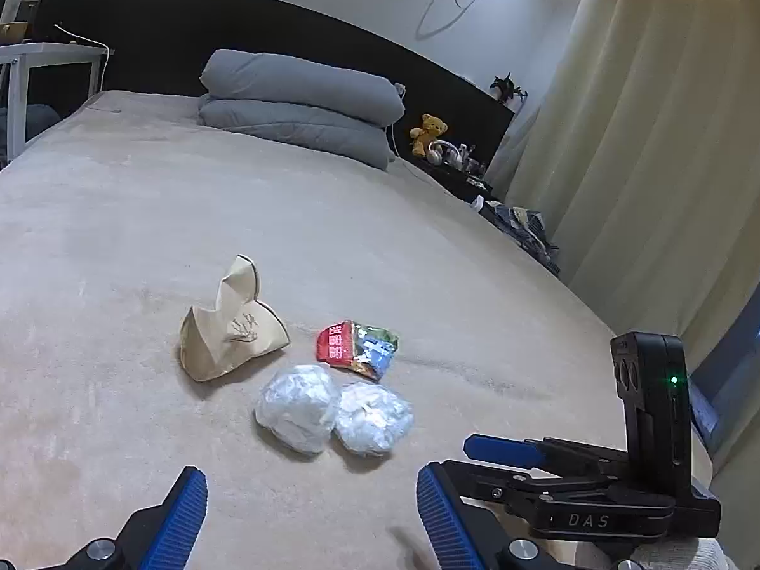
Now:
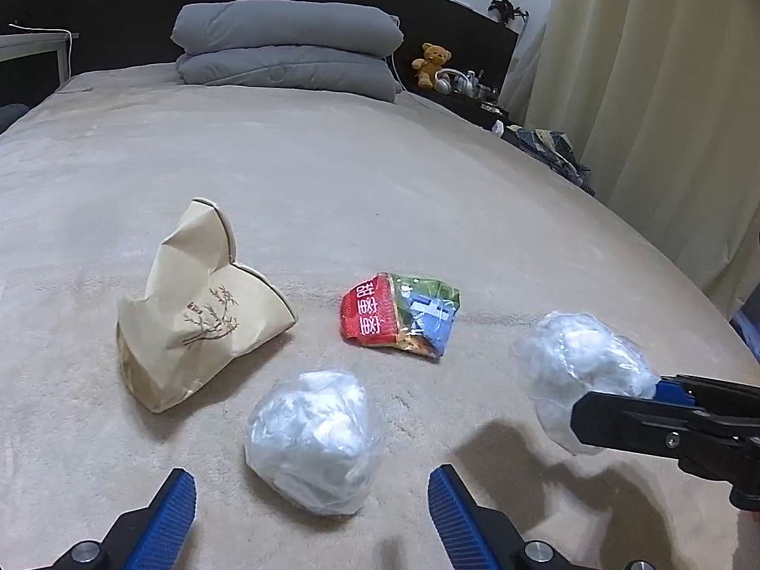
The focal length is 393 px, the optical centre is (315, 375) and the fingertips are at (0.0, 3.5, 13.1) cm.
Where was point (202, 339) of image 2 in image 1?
[239, 340]
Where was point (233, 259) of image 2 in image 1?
[256, 297]
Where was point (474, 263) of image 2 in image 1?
[420, 320]
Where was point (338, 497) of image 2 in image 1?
[314, 434]
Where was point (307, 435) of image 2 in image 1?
[302, 394]
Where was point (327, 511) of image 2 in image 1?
[305, 446]
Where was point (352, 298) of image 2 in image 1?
[326, 333]
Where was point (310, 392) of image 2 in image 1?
[302, 373]
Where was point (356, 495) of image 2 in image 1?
[321, 437]
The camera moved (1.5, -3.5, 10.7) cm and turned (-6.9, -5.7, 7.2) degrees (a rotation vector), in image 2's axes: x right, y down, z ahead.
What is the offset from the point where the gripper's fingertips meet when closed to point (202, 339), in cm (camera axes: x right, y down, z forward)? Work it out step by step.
Same point in image 1: (239, 340)
Lens distortion: small
Without the rotation = (239, 340) rotated by (6.9, 5.7, -7.2) degrees = (271, 300)
Parallax in x = 271 - 202 = 69 px
Pixels from centre = 271 - 315 = -44 px
Depth = (focal length * move right - pixels from centre * move ahead) / parallax = (393 * 1.5 - (-44) * 10.7) / 69 = (589.5 - (-470.8)) / 69 = 1060.3 / 69 = 15.4 cm
Right of the camera ~ -4.6 cm
Down from the camera ~ -1.5 cm
From the fingertips = (right, down, depth) - fingertips = (-4.6, -1.5, 15.4) - (0.0, 3.5, 13.1) = (-4.6, -5.0, 2.3) cm
Between the fingers? no
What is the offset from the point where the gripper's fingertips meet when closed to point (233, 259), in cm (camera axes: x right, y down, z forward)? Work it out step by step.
Same point in image 1: (256, 297)
Lens distortion: small
Without the rotation = (256, 297) rotated by (6.9, 5.7, -7.2) degrees = (282, 253)
Parallax in x = 282 - 233 = 49 px
Pixels from centre = 282 - 315 = -33 px
Depth = (focal length * move right - pixels from centre * move ahead) / parallax = (393 * 1.5 - (-33) * 10.7) / 49 = (589.5 - (-353.1)) / 49 = 942.6 / 49 = 19.2 cm
Right of the camera ~ -4.2 cm
Down from the camera ~ -6.0 cm
From the fingertips = (right, down, depth) - fingertips = (-4.2, -6.0, 19.2) - (0.0, 3.5, 13.1) = (-4.2, -9.5, 6.1) cm
Between the fingers? no
